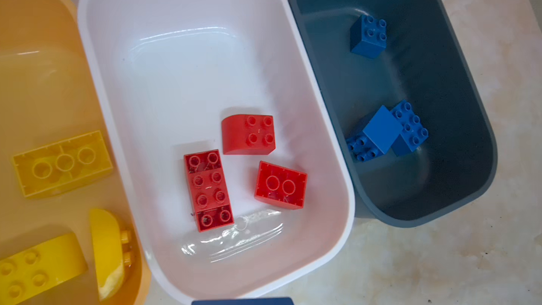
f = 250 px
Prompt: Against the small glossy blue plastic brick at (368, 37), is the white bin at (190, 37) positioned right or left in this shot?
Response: Left.

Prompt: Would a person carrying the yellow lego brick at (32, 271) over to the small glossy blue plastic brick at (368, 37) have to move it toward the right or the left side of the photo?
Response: Right.

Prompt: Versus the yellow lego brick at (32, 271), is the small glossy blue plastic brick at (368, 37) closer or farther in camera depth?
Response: Farther.

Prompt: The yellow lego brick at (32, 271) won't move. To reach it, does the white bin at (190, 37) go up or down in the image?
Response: Down.

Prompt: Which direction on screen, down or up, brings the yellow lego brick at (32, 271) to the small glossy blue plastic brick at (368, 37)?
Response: Up.

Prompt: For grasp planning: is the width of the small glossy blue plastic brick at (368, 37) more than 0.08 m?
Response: No.

